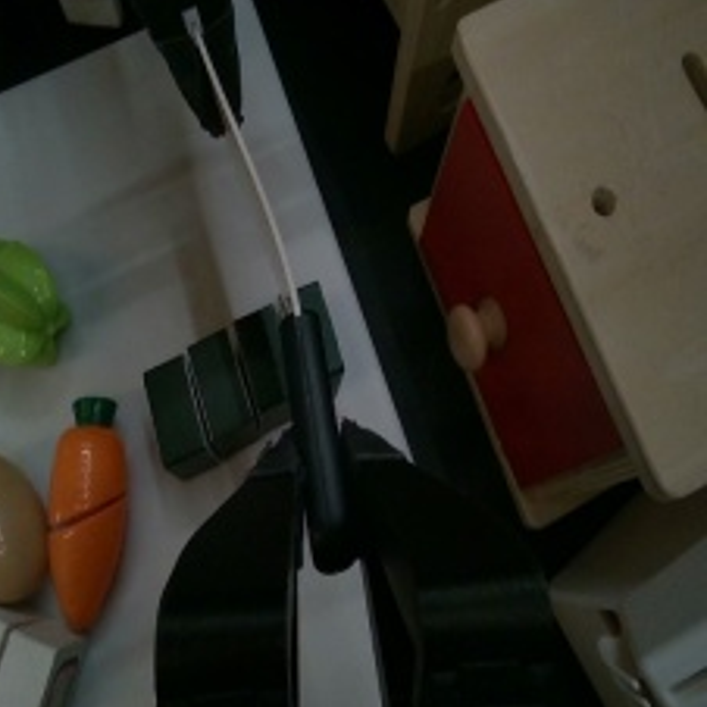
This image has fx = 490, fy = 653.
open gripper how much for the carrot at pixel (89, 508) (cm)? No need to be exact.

About 3cm

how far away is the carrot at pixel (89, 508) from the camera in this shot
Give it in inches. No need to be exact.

About 9in

